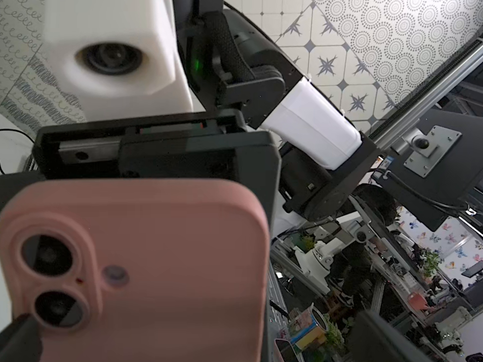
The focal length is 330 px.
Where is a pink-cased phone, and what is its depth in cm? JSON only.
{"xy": [135, 262], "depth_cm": 8.9}
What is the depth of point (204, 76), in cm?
24.5
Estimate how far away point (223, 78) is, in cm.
23.0
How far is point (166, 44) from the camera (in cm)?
9.2
